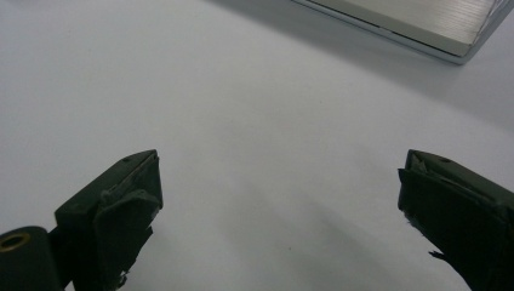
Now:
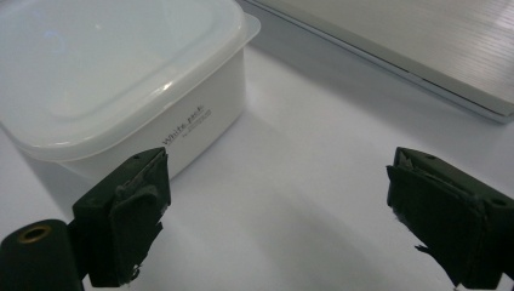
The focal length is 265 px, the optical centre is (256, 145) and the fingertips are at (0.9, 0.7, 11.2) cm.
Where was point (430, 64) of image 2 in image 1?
[404, 19]
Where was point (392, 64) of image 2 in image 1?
[365, 22]
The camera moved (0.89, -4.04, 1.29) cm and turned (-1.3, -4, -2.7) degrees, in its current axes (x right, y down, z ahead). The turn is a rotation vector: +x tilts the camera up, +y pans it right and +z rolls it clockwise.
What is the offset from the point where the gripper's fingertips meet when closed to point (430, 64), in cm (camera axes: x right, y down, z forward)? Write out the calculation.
In image 1: (404, 19)
Lens distortion: small
Corrected for the turn = (404, 19) rotated by (1.3, 4, 2.7) degrees = (438, 14)
Shift in y = 14 - 64 = -50 px
Pixels from centre = 14 - 145 = -131 px
Depth = (focal length * move down - pixels from centre * move ahead) / shift = (265 * (-4.04) - (-131) * 1.29) / (-50) = (-1070.6 - (-168.99)) / (-50) = -901.61 / (-50) = 18.0 cm
Right of the camera: about 12.0 cm
Down from the camera: about -5.5 cm
From the fingertips = (right, down, depth) - fingertips = (12.0, -5.5, 18.0) - (0.9, 0.7, 11.2) = (11.1, -6.2, 6.8) cm
Between the fingers? no
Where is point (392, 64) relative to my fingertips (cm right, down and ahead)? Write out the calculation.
In image 1: (365, 22)
Lens distortion: small
Corrected for the turn = (365, 22) rotated by (1.3, 4, 2.7) degrees = (395, 16)
Shift in y = 16 - 64 = -48 px
Pixels from centre = 16 - 145 = -129 px
Depth = (focal length * move down - pixels from centre * move ahead) / shift = (265 * (-4.04) - (-129) * 1.29) / (-48) = (-1070.6 - (-166.41)) / (-48) = -904.19 / (-48) = 18.8 cm
Right of the camera = (x - centre x) * depth / focal length = (392 - 256) * 18.8 / 265 = 9.6 cm
Down from the camera = (y - centre y) * depth / focal length = (64 - 145) * 18.8 / 265 = -5.7 cm
From the fingertips = (right, down, depth) - fingertips = (9.6, -5.7, 18.8) - (0.9, 0.7, 11.2) = (8.7, -6.4, 7.6) cm
Between the fingers? no
